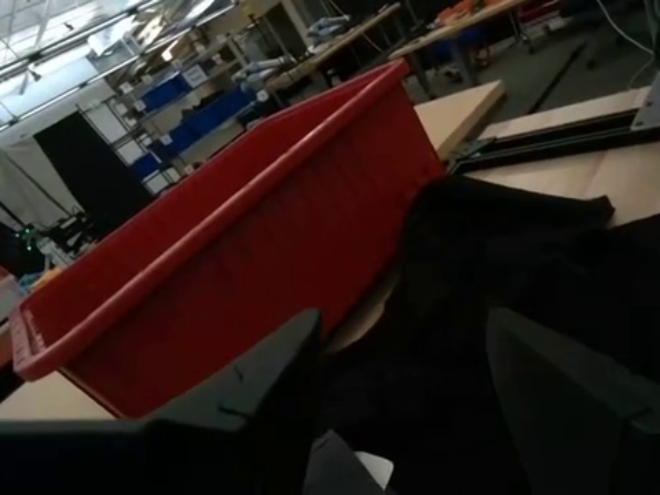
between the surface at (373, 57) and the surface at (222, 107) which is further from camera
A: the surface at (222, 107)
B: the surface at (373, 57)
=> A
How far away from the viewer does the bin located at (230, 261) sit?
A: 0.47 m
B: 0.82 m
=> A
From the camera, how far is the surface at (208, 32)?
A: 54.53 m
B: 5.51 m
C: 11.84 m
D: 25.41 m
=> B
